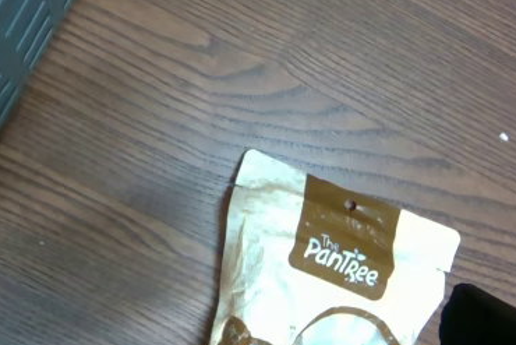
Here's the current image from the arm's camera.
- whats the distance gripper tips -> the packet
- Measured at the fingertips, my distance to the packet is 0.204 m.
